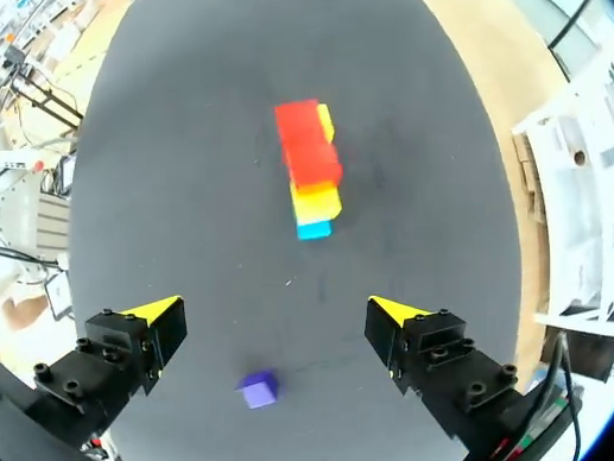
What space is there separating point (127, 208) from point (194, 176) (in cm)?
10.9

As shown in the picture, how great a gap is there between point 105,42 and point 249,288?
2467 millimetres

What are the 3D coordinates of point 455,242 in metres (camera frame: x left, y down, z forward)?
(-0.180, 0.018, 0.266)

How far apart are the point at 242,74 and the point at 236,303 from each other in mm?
297

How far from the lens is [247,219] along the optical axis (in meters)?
0.270

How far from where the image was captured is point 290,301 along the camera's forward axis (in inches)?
10.29

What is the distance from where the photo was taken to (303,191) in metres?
0.167

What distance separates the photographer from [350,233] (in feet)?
0.879

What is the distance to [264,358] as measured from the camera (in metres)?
0.255

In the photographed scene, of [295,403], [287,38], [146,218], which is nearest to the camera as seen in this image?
[295,403]

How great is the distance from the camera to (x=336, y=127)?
0.918ft

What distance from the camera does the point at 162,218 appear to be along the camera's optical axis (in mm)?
270

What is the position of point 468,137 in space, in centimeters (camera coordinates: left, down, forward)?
(-22.8, -12.3, 27.8)

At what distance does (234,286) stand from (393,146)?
0.245 m

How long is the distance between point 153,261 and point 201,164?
0.135 meters

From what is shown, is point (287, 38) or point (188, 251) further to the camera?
point (287, 38)

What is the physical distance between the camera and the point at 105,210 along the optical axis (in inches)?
10.67

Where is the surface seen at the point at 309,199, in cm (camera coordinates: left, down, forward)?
(-0.2, -2.3, 18.2)

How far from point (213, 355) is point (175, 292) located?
0.088m

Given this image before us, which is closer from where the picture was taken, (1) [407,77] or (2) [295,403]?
(2) [295,403]

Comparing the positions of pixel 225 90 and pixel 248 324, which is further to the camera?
pixel 225 90

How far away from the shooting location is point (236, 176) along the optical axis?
0.274m

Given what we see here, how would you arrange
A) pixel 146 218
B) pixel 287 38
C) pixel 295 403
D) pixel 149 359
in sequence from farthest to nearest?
1. pixel 287 38
2. pixel 146 218
3. pixel 295 403
4. pixel 149 359
